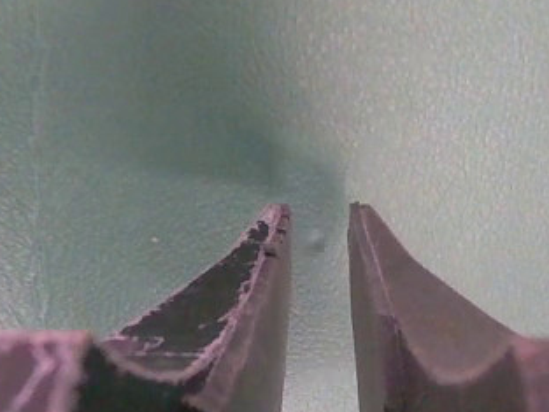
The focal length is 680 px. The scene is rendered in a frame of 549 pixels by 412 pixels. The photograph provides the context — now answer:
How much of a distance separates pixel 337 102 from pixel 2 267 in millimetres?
88

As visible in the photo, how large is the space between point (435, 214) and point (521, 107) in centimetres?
3.5

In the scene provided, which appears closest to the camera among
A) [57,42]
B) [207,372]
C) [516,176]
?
[207,372]

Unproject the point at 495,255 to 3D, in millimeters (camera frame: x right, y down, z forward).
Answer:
(58, 13, 178)

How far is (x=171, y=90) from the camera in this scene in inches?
6.16

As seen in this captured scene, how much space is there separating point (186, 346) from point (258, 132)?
91 millimetres

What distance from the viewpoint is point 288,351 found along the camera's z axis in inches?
7.14

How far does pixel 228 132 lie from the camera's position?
0.528 feet

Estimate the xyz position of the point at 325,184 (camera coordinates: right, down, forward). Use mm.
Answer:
(13, -5, 167)

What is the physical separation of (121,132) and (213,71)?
2.5 cm

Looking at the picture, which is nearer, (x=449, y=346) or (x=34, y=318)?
(x=449, y=346)

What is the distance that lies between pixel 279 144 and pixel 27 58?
0.06 metres

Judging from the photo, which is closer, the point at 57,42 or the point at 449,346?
the point at 449,346

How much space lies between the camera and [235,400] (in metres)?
0.07

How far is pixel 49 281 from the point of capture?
0.17m

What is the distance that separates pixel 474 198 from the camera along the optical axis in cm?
17.2

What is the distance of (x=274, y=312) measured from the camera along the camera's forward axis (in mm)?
113

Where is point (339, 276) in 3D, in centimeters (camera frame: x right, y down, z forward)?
(1.7, 1.8, 17.6)

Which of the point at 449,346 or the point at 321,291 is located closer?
the point at 449,346

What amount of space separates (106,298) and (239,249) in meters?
0.07

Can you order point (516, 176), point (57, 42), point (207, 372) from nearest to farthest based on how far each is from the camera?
point (207, 372) < point (57, 42) < point (516, 176)

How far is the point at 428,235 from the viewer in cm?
17.4

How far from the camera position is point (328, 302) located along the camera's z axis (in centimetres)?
17.8
